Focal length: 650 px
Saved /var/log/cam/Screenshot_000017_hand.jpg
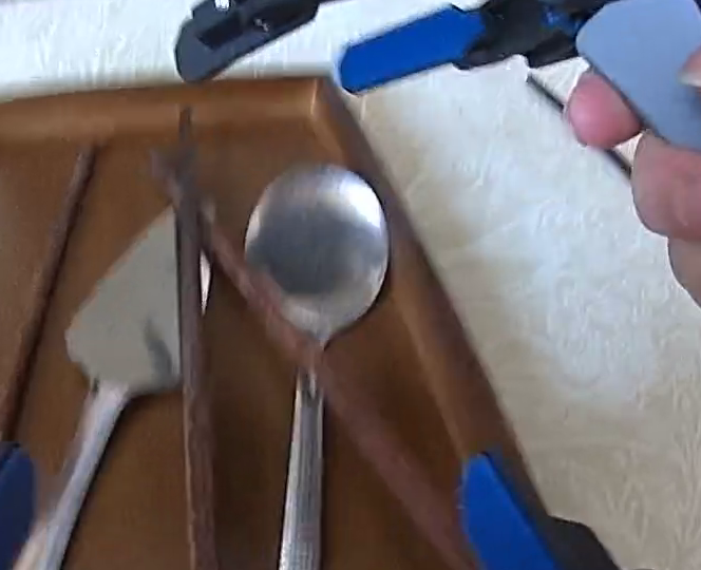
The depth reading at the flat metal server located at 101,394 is 0.174m.
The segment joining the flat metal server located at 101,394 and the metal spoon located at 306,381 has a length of 0.061m.
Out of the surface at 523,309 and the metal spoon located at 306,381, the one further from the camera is the surface at 523,309.
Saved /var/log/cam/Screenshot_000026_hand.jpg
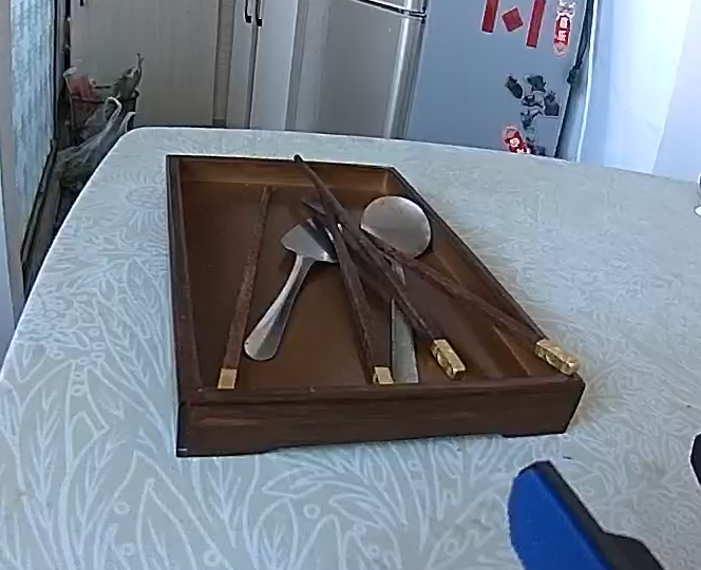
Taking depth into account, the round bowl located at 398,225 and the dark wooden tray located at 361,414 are 0.194m apart.
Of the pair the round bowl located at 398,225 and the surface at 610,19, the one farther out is the surface at 610,19.
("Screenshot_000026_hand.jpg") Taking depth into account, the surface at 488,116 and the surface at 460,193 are 0.719m apart.
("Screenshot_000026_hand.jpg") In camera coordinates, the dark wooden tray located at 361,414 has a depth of 0.257m.
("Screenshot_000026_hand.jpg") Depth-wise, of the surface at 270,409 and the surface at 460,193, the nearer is the surface at 270,409.
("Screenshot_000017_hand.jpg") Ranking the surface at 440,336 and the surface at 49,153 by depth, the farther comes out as the surface at 49,153.
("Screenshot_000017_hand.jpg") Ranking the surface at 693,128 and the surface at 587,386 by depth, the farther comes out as the surface at 587,386.
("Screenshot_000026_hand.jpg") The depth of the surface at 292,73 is 1.547m.
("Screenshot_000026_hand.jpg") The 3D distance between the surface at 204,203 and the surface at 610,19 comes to 1.107m.
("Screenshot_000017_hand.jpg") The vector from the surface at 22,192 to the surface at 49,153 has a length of 0.026m.
